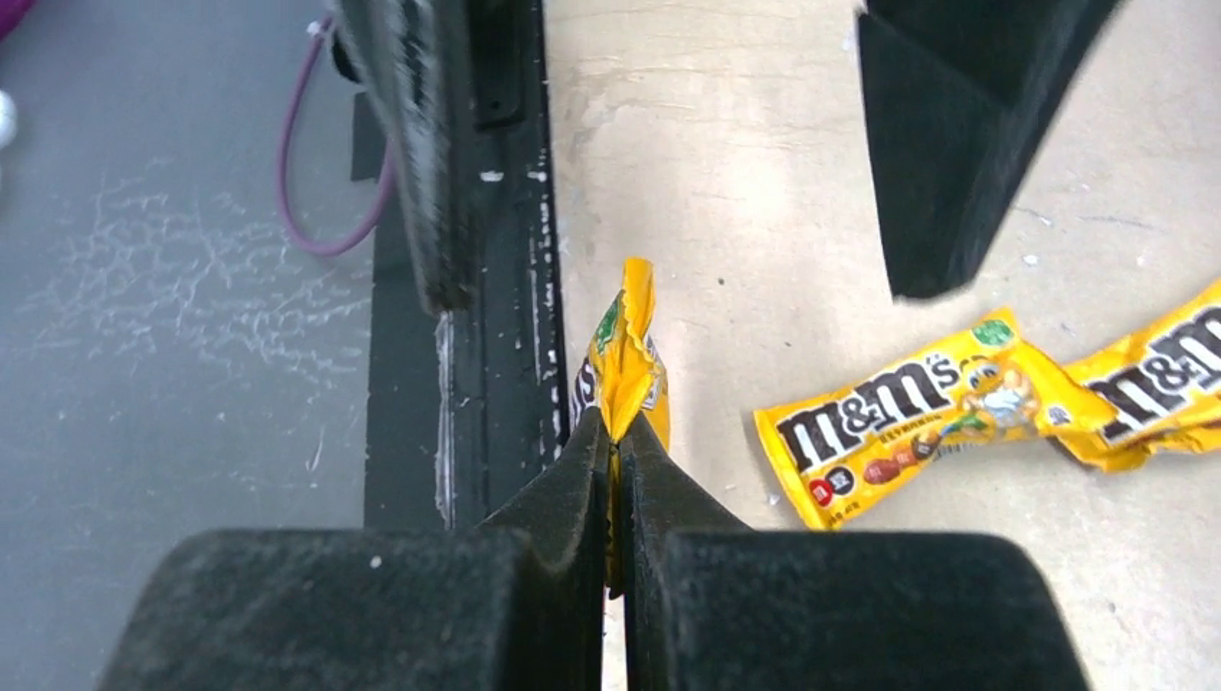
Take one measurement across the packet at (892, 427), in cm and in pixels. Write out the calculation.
True span ≈ 12.4 cm
Edge pixels: (776, 472), (1057, 366)
Span in pixels = sqrt((1057 - 776)^2 + (472 - 366)^2) = 300 px
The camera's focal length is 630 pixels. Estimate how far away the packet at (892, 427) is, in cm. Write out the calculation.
Distance from the camera = focal length * true span / span in pixels = 630 * 12.4 / 300 = 26.0 cm
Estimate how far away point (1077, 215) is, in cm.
29.2
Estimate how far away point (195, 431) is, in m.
0.373
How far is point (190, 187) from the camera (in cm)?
42.5
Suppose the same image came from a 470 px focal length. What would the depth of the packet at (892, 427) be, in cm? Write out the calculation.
Distance from the camera = focal length * true span / span in pixels = 470 * 12.4 / 300 = 19.4 cm
